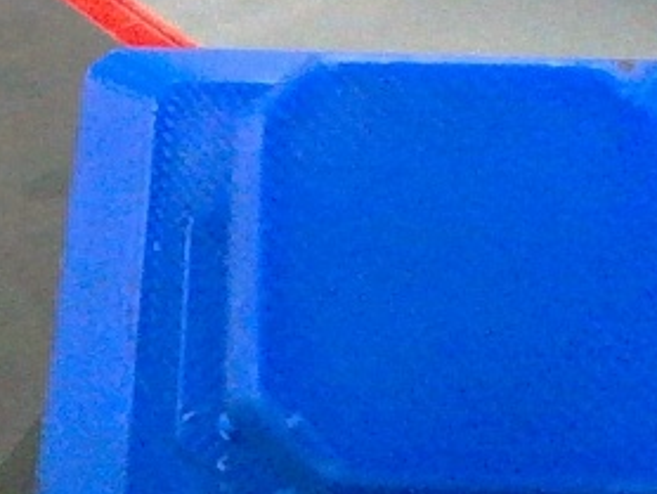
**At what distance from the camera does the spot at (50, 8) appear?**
583 millimeters

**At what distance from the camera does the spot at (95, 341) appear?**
63 millimeters

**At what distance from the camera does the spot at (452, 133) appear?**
66 millimeters

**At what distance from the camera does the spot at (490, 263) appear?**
64 millimeters

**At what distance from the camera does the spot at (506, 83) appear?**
68 millimeters

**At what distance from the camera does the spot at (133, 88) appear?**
69 millimeters

